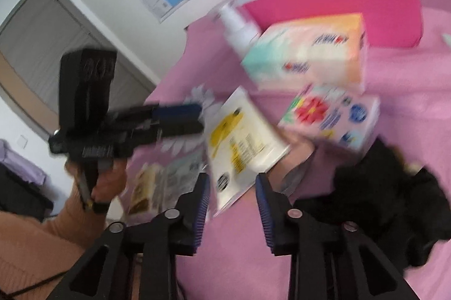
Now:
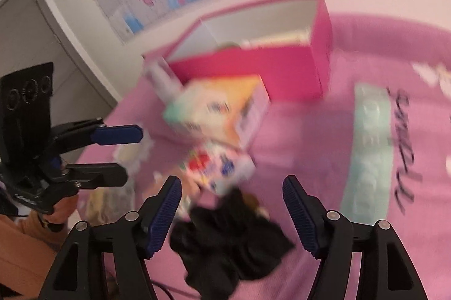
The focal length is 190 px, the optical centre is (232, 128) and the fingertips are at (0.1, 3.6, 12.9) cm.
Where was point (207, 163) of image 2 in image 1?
[326, 109]
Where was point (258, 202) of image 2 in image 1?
[400, 155]
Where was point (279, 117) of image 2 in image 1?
[385, 61]
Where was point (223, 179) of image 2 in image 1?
[356, 127]
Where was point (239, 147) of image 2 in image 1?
[360, 89]
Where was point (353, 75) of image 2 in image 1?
[435, 27]
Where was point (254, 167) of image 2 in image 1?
[380, 113]
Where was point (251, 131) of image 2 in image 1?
[365, 72]
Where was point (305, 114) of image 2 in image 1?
[415, 56]
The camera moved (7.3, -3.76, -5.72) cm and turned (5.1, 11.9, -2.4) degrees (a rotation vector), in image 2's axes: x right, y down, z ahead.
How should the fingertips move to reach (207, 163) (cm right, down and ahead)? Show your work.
Match in image 1: (326, 109)
Lens distortion: too large to triangulate
Depth by eye ≈ 20.4 cm
Right of the camera = (x - centre x) * depth / focal length = (207 - 232) * 20.4 / 190 = -2.7 cm
Down from the camera = (y - centre y) * depth / focal length = (163 - 128) * 20.4 / 190 = 3.8 cm
From the fingertips = (right, down, depth) - fingertips = (-2.7, 3.8, 20.4) - (0.1, 3.6, 12.9) = (-2.8, 0.2, 7.5) cm
Between the fingers? no
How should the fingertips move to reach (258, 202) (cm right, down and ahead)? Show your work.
Match in image 1: (400, 155)
Lens distortion: too large to triangulate
Depth by eye ≈ 16.8 cm
Right of the camera ≈ 2.4 cm
Down from the camera ≈ 7.0 cm
From the fingertips = (right, down, depth) - fingertips = (2.4, 7.0, 16.8) - (0.1, 3.6, 12.9) = (2.3, 3.4, 3.9) cm
Between the fingers? no
